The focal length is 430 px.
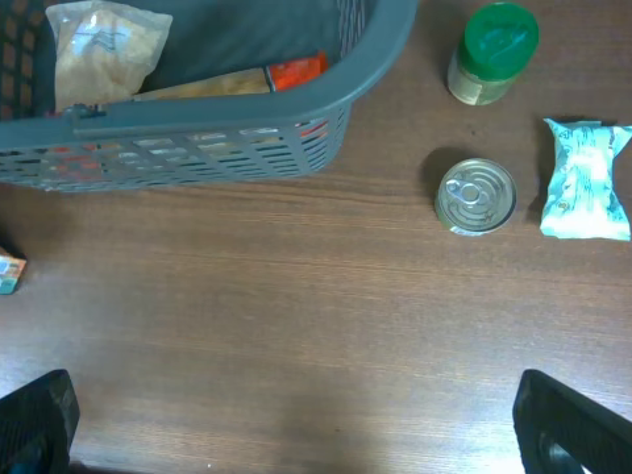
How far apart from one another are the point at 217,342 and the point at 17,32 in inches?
16.43

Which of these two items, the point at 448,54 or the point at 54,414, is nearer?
the point at 54,414

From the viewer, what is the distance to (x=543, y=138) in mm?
468

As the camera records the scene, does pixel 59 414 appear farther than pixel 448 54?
No

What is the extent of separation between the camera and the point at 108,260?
0.495 meters

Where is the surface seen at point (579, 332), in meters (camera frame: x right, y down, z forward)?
(0.267, 0.097, 0.442)

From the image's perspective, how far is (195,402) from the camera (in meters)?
0.467

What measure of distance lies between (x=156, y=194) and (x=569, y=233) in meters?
0.450

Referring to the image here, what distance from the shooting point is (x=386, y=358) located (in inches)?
17.91

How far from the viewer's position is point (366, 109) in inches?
19.27

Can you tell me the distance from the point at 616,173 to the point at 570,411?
18.71 inches

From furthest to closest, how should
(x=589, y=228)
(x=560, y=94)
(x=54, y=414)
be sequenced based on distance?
(x=560, y=94) > (x=589, y=228) > (x=54, y=414)

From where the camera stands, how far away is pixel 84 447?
472 mm

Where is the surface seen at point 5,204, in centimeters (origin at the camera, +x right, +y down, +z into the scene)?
(-39.0, -4.1, 51.5)

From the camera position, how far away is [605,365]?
1.432 ft

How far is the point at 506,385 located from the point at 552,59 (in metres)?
0.354

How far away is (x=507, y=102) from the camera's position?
18.75 inches
